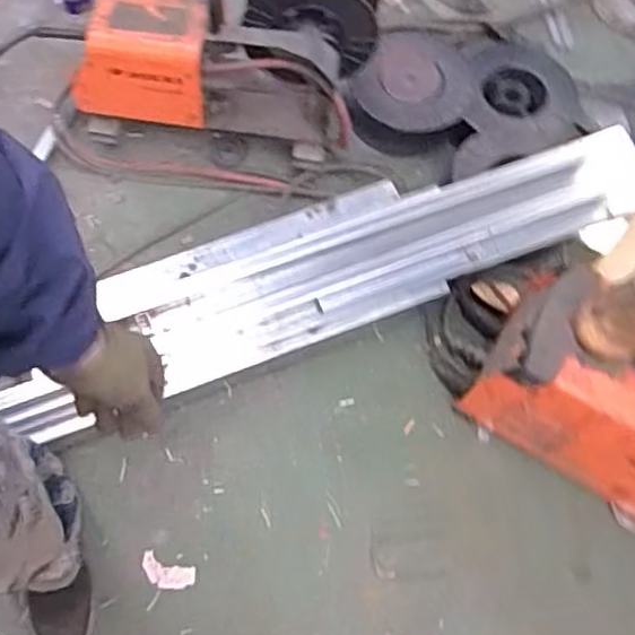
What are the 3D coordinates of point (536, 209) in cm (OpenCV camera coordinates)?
(36.9, -19.1, 130.8)

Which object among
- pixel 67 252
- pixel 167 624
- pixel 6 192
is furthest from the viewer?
pixel 167 624

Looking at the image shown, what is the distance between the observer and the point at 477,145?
1.44 metres

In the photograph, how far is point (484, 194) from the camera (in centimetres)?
131.4

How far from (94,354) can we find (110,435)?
0.75m

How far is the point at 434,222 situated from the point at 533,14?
76.1cm

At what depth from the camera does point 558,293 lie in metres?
1.13

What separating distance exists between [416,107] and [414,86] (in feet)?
0.17

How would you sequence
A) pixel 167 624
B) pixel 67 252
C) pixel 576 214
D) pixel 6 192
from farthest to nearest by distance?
pixel 576 214 → pixel 167 624 → pixel 67 252 → pixel 6 192

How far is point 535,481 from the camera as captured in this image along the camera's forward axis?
1.33 m

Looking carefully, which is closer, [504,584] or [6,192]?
[6,192]

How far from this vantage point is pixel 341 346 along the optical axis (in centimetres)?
137.4

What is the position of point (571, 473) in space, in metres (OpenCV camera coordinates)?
(0.409, 0.248, 1.330)

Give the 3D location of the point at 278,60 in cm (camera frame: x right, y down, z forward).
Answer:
(-6.8, -45.9, 126.9)

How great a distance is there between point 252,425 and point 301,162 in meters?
0.52

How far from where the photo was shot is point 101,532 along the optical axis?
1.24 meters

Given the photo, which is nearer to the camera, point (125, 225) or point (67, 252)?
point (67, 252)

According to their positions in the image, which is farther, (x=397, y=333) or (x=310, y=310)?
(x=397, y=333)

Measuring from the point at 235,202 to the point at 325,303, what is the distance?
339 millimetres

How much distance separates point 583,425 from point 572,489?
0.721ft

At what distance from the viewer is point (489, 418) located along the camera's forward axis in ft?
4.33

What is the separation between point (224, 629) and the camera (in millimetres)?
1222

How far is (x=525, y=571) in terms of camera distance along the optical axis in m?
1.28
